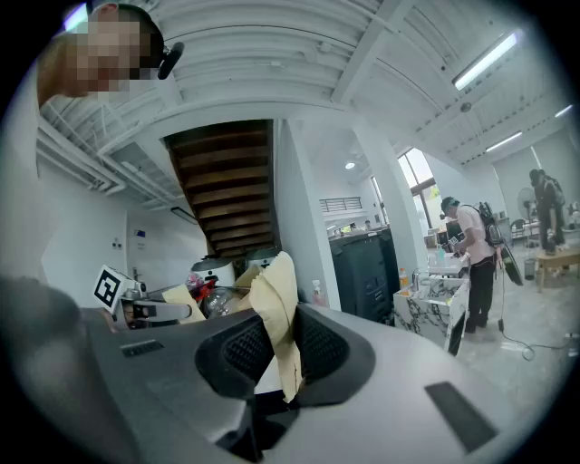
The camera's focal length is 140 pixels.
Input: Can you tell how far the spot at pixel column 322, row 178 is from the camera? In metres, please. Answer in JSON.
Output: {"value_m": 6.020}
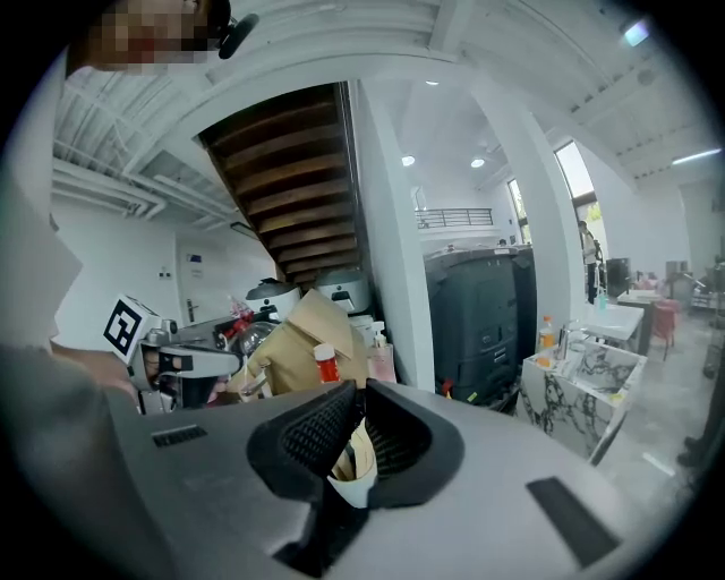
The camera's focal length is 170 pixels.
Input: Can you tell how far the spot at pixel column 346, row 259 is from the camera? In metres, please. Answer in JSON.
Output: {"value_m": 2.398}
